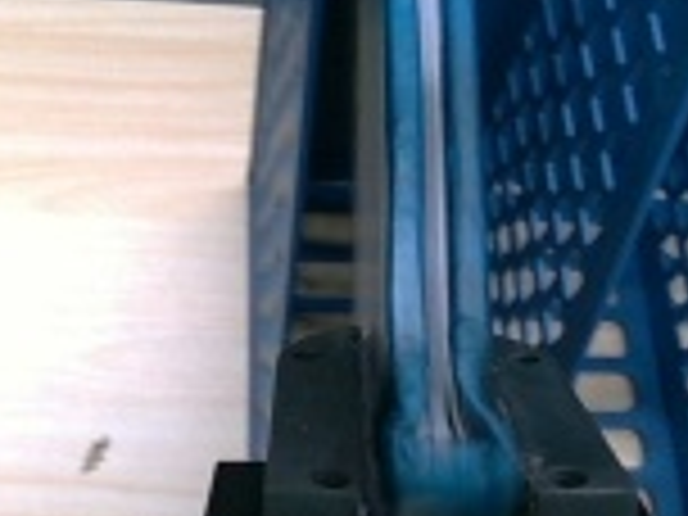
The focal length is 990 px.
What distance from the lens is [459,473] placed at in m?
0.084

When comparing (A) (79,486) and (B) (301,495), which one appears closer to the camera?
(B) (301,495)

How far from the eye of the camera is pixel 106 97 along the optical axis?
17.15 inches

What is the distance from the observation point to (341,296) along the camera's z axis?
395mm

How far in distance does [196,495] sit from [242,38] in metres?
0.215

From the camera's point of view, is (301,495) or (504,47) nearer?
(301,495)

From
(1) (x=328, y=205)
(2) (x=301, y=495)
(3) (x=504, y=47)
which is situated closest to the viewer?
(2) (x=301, y=495)

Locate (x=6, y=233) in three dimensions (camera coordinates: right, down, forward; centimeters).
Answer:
(-13.6, -1.0, 39.8)

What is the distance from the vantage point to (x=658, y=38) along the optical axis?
232 millimetres

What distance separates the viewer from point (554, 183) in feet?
0.980

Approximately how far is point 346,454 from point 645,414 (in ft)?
1.085

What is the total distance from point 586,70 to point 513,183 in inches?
2.74

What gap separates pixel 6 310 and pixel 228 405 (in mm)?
95

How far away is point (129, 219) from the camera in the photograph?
40.8 cm

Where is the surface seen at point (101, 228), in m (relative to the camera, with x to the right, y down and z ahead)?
(-0.099, -0.011, 0.404)

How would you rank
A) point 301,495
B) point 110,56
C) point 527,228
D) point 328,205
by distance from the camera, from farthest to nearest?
1. point 110,56
2. point 328,205
3. point 527,228
4. point 301,495

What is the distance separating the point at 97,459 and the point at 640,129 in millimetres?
226

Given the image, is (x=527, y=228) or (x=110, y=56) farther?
(x=110, y=56)

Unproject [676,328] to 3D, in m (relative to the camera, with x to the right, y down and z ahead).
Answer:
(0.131, 0.028, 0.389)

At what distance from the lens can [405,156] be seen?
99mm

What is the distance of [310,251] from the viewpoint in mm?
405

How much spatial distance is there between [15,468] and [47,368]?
0.041m

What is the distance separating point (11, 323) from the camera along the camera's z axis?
379 mm
